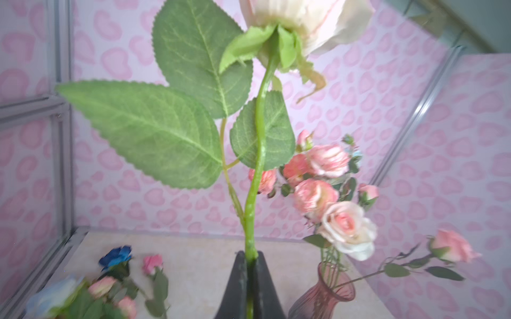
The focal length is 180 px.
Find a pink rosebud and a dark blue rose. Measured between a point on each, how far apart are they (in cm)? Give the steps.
Pink rosebud: at (327, 157), depth ≈ 29.4 cm
Dark blue rose: at (118, 256), depth ≈ 49.6 cm
Offset in the image plane ≈ 55.6 cm
Depth offset = 49.6 − 29.4 = 20.2 cm
Total distance = √(offset in the image plane² + depth offset²) = √(55.6² + 20.2²) = 59.2 cm
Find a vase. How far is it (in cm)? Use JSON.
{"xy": [314, 306], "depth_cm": 47.5}
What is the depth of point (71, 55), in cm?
43.1
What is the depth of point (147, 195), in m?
0.630
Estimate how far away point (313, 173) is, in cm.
32.8
